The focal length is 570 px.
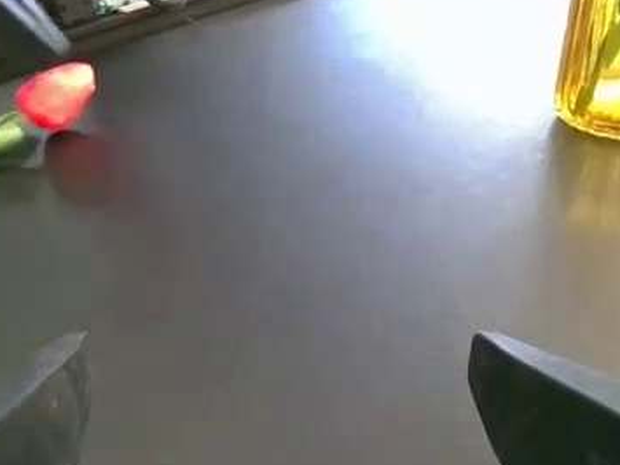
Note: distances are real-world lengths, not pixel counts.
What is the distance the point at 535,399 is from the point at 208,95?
30.4 cm

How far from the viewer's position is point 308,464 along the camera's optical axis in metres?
0.151

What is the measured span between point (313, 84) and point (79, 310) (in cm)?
20.3

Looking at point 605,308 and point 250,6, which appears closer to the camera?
point 605,308

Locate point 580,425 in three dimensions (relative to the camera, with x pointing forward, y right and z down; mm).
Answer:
(81, 37, 26)

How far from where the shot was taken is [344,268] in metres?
0.213

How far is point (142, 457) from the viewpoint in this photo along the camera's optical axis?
156 millimetres

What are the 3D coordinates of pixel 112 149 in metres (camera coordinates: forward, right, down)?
(0.312, -0.111, -0.047)

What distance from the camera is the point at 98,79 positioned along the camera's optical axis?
408mm

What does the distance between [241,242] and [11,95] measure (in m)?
0.281

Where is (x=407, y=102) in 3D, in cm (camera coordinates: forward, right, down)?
(31.5, 5.0, -6.9)

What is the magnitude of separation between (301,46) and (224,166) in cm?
15.7

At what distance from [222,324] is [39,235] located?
11.4 centimetres

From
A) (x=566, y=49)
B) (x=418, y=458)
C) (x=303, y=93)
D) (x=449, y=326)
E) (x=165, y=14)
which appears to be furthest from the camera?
(x=165, y=14)

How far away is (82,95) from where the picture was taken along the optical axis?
342 millimetres

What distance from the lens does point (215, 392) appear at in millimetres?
172

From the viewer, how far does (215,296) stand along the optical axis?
207 millimetres

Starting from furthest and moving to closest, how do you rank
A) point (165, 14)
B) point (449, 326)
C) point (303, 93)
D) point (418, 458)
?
point (165, 14) > point (303, 93) > point (449, 326) > point (418, 458)

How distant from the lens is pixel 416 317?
19.0 centimetres

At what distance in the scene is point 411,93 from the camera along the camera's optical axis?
1.059 feet

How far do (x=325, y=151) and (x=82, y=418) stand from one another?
20.7cm

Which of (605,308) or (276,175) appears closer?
(605,308)

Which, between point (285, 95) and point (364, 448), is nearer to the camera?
point (364, 448)
